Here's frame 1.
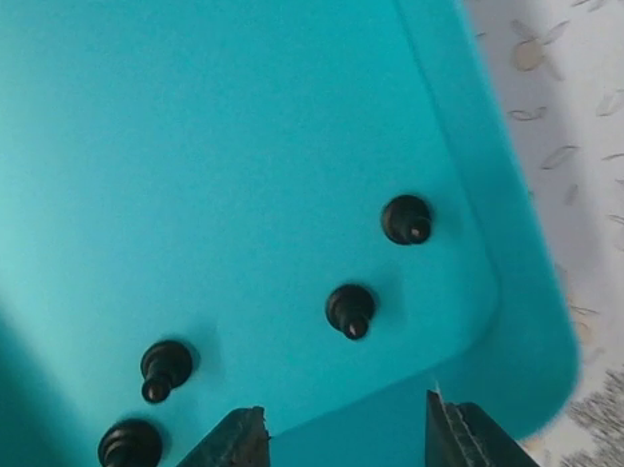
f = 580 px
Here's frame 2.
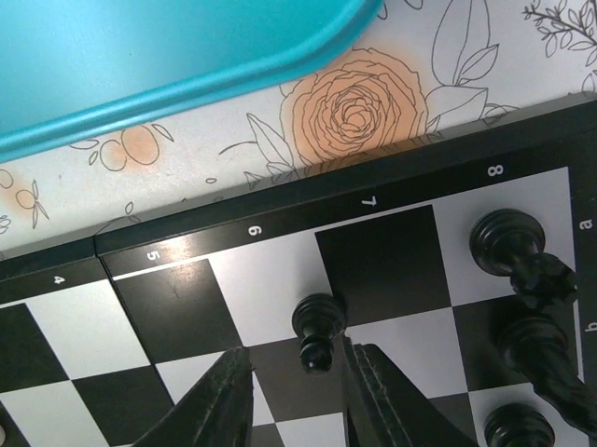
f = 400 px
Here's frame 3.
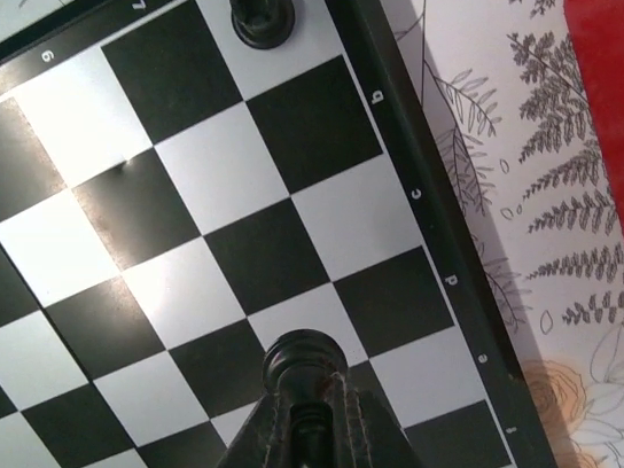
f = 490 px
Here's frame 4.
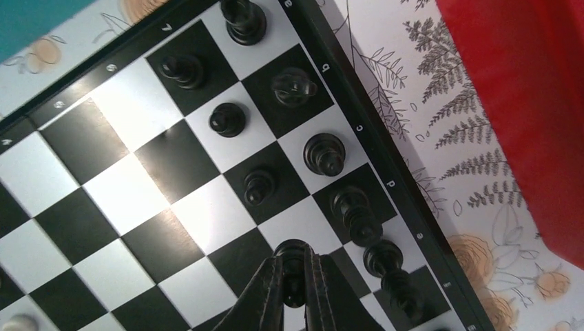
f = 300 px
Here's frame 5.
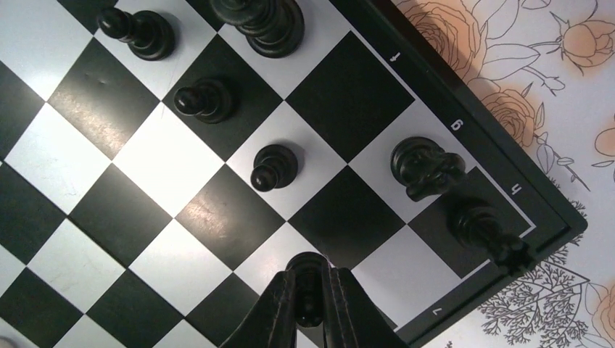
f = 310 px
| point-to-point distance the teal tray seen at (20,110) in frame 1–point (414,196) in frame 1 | 11.9 centimetres |
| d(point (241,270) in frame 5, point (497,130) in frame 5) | 10.8 centimetres |
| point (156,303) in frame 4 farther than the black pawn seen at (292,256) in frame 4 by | 6.2 centimetres |
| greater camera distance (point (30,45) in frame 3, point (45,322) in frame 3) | point (45,322) in frame 3 |
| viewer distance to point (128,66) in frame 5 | 10.9 centimetres |
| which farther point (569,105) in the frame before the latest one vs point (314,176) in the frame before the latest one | point (314,176) in the frame before the latest one |
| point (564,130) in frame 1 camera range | 18.3 centimetres |
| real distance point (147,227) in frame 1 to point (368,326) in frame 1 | 7.5 centimetres |
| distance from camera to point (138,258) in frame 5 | 12.7 centimetres |
